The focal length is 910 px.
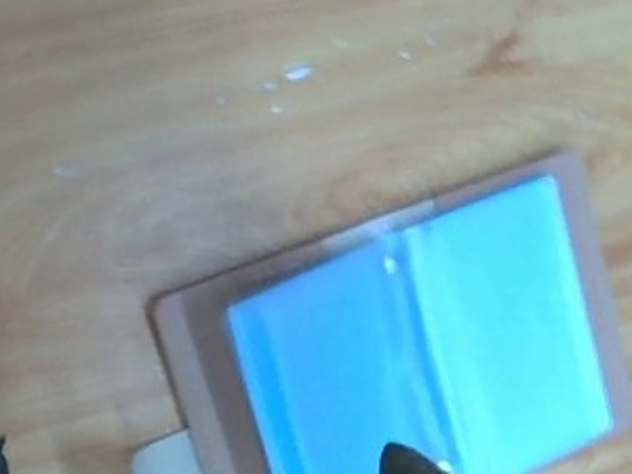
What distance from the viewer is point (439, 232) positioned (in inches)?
11.94

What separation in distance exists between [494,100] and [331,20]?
6.4 centimetres

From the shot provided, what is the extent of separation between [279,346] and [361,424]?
0.04m

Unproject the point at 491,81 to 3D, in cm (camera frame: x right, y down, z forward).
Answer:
(5.7, -5.1, 32.2)

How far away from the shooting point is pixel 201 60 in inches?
10.89

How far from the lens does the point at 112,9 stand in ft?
0.87

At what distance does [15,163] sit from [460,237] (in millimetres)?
143

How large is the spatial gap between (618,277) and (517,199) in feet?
0.20

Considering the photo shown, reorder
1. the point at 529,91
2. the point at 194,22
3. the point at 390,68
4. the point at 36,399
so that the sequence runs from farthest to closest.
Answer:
the point at 529,91, the point at 390,68, the point at 194,22, the point at 36,399

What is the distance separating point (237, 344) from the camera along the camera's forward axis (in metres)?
0.26

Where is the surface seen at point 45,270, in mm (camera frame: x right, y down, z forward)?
(-78, 9, 256)

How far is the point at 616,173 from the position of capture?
1.136 ft

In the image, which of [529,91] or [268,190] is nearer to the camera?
[268,190]

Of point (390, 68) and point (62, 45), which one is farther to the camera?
point (390, 68)

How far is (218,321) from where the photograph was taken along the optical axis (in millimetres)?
278

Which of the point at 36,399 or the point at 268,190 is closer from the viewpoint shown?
the point at 36,399

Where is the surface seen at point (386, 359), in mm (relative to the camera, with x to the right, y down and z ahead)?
(22, 39, 290)

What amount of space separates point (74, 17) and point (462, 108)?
5.15 inches

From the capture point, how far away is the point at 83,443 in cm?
26.0

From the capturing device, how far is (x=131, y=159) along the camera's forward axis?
0.876 feet

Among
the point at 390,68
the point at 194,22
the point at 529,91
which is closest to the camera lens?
the point at 194,22

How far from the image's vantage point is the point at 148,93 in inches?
10.61

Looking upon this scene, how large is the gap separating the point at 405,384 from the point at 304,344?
0.04 meters
